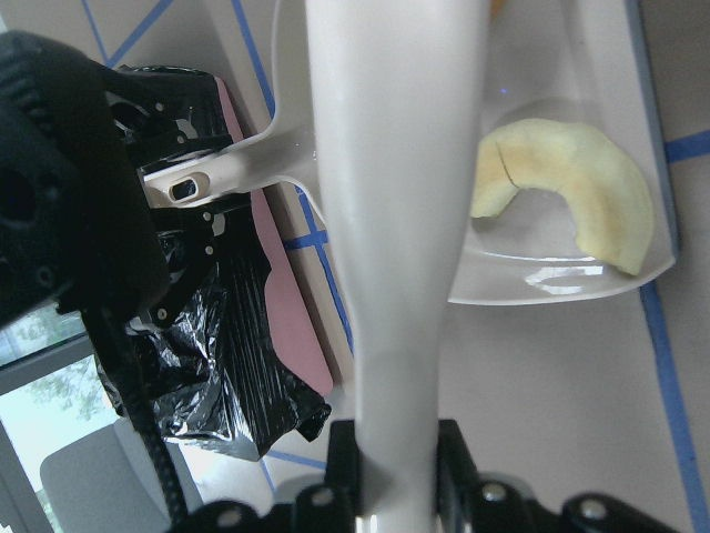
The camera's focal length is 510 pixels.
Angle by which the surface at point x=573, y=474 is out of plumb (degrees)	90°
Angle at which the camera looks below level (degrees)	42°
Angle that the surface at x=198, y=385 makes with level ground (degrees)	11°
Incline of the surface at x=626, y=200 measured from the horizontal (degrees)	33°
